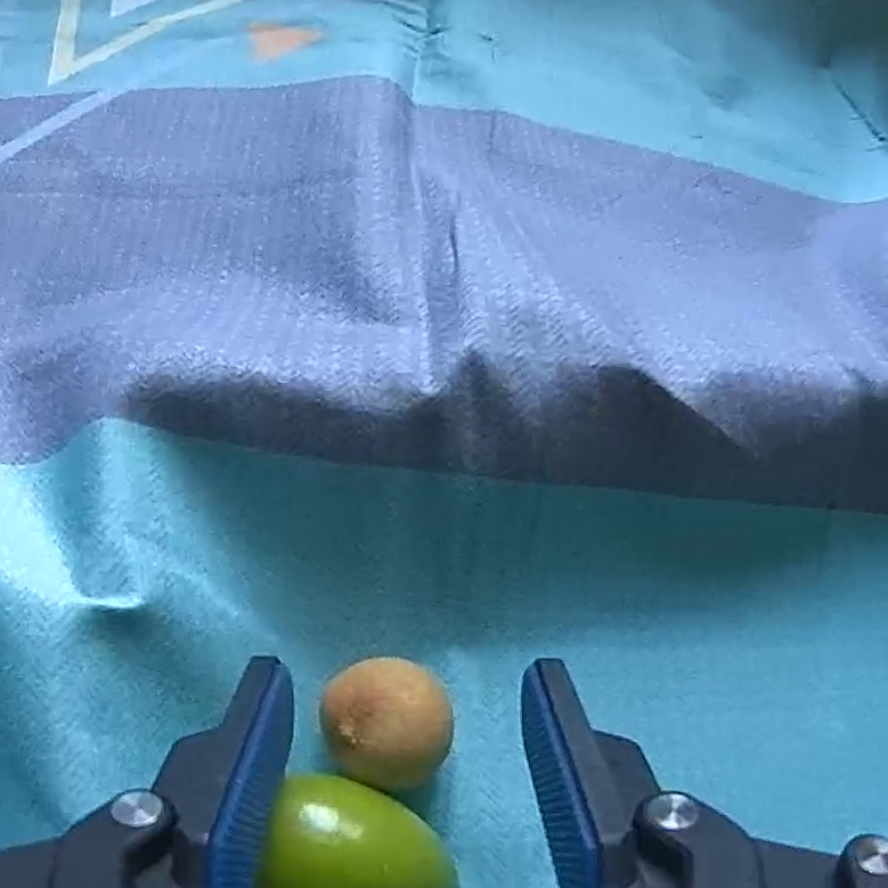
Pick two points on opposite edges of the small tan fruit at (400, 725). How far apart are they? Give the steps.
True span ≈ 2.5 cm
Edge pixels: (320, 725), (454, 725)
Span in the image = 454 - 320 = 134 px
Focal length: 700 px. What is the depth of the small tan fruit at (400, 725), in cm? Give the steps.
Depth = focal length × true span / span in the image = 700 × 2.5 / 134 = 13.1 cm
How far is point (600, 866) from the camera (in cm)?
7.2
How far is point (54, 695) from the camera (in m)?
0.104
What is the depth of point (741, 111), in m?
0.258
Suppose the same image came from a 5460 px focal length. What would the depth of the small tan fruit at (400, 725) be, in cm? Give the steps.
Depth = focal length × true span / span in the image = 5460 × 2.5 / 134 = 101.9 cm
